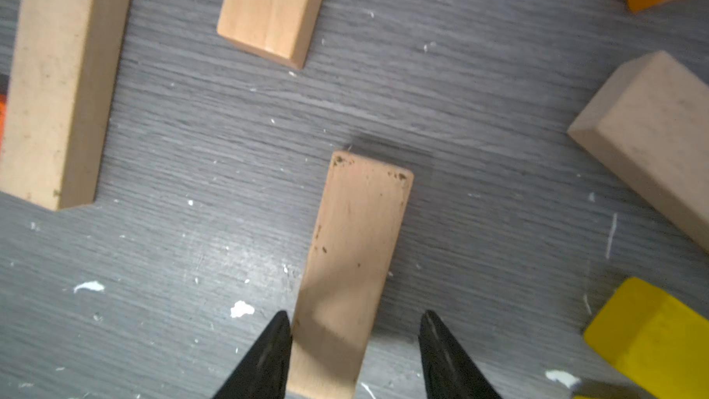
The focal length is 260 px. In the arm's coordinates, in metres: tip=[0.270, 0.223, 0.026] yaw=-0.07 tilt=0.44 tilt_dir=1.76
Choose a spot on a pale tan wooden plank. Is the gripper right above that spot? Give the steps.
Pale tan wooden plank: at (367, 188)
Where the gripper would land: (363, 322)
Error right in the image ≈ 0.003 m
Error up in the image ≈ 0.047 m
Image right, in the arm's axes = (cos(yaw), sin(yaw)) = (cos(-0.07), sin(-0.07)) = (0.998, -0.070)
Image up, in the arm's axes = (-sin(yaw), cos(yaw)) = (0.070, 0.998)
Move = error right × image right + error up × image up = 0.003 × (0.998, -0.070) + 0.047 × (0.070, 0.998) = (0.006, 0.047) m
Goal = tip + move = (0.270, 0.223) + (0.006, 0.047) = (0.276, 0.270) m
Distance to move = √(0.006² + 0.047²) = 0.047 m
Lined up (within 0.02 m)? 0.047 ≥ 0.02, so no
